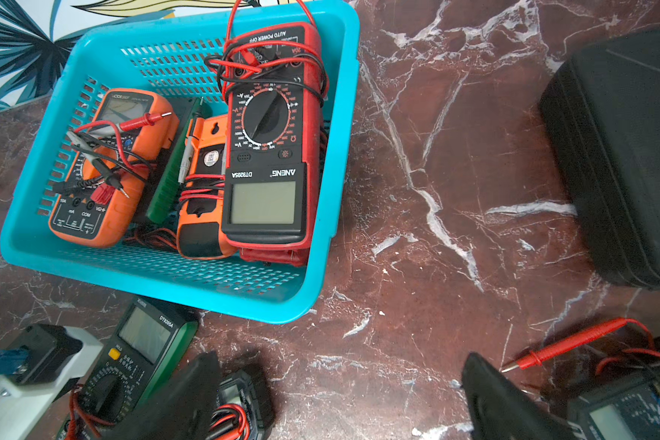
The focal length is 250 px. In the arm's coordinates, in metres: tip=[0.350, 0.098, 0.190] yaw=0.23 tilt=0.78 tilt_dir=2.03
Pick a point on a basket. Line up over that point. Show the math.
Basket: pixel (339, 148)
Where the gripper would land: (374, 326)
Offset right in the picture ≈ -0.014 m
Offset up in the picture ≈ 0.128 m
Picture right, in the arm's axes = (cos(yaw), sin(yaw)) = (cos(0.23), sin(0.23)) = (0.974, 0.228)
Picture up, in the arm's axes = (-sin(yaw), cos(yaw)) = (-0.228, 0.974)
Move = offset right × picture right + offset up × picture up = -0.014 × (0.974, 0.228) + 0.128 × (-0.228, 0.974) = (-0.043, 0.121) m
New position = tip + move = (0.350, 0.098) + (-0.043, 0.121) = (0.307, 0.219) m
Distance to move = √((-0.043)² + 0.121²) = 0.128 m
Lined up already (within 0.02 m)? 0.128 ≥ 0.02, so no
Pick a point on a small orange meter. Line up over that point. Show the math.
Small orange meter: pixel (203, 186)
Where the gripper would land: (374, 326)
Offset right in the picture ≈ -0.182 m
Offset up in the picture ≈ 0.136 m
Picture right, in the arm's axes = (cos(yaw), sin(yaw)) = (cos(0.23), sin(0.23)) = (0.974, 0.228)
Picture up, in the arm's axes = (-sin(yaw), cos(yaw)) = (-0.228, 0.974)
Move = offset right × picture right + offset up × picture up = -0.182 × (0.974, 0.228) + 0.136 × (-0.228, 0.974) = (-0.208, 0.091) m
New position = tip + move = (0.350, 0.098) + (-0.208, 0.091) = (0.142, 0.189) m
Distance to move = √((-0.208)² + 0.091²) = 0.227 m
Lined up already (within 0.02 m)? 0.227 ≥ 0.02, so no
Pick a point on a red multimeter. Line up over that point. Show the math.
Red multimeter: pixel (270, 136)
Where the gripper would land: (374, 326)
Offset right in the picture ≈ -0.077 m
Offset up in the picture ≈ 0.150 m
Picture right, in the arm's axes = (cos(yaw), sin(yaw)) = (cos(0.23), sin(0.23)) = (0.974, 0.228)
Picture up, in the arm's axes = (-sin(yaw), cos(yaw)) = (-0.228, 0.974)
Move = offset right × picture right + offset up × picture up = -0.077 × (0.974, 0.228) + 0.150 × (-0.228, 0.974) = (-0.109, 0.129) m
New position = tip + move = (0.350, 0.098) + (-0.109, 0.129) = (0.241, 0.227) m
Distance to move = √((-0.109)² + 0.129²) = 0.169 m
Lined up already (within 0.02 m)? 0.169 ≥ 0.02, so no
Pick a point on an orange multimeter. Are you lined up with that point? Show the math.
Orange multimeter: pixel (111, 167)
Where the gripper would land: (374, 326)
Offset right in the picture ≈ -0.271 m
Offset up in the picture ≈ 0.150 m
Picture right, in the arm's axes = (cos(yaw), sin(yaw)) = (cos(0.23), sin(0.23)) = (0.974, 0.228)
Picture up, in the arm's axes = (-sin(yaw), cos(yaw)) = (-0.228, 0.974)
Move = offset right × picture right + offset up × picture up = -0.271 × (0.974, 0.228) + 0.150 × (-0.228, 0.974) = (-0.298, 0.084) m
New position = tip + move = (0.350, 0.098) + (-0.298, 0.084) = (0.052, 0.182) m
Distance to move = √((-0.298)² + 0.084²) = 0.310 m
Lined up (within 0.02 m)? 0.310 ≥ 0.02, so no
